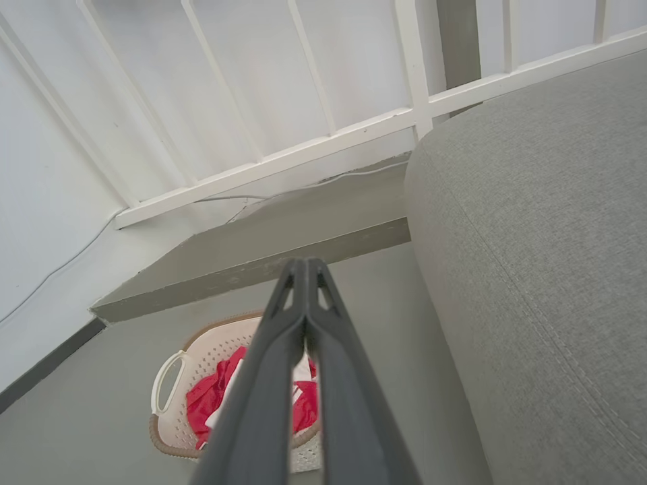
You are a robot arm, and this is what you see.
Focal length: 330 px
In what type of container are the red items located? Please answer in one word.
Basket
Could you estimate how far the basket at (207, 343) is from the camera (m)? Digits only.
0.572
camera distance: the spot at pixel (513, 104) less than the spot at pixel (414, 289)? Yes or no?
yes
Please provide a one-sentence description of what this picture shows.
The picture shows a dark gripper above a grey floor, with a light-coloured basket holding red and white items, a grey upholstered surface on the right, and a white railing above a raised ledge in the background.
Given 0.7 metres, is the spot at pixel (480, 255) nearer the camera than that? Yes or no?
yes
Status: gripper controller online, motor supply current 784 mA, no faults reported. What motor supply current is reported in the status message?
The reported motor supply current is 784 mA.
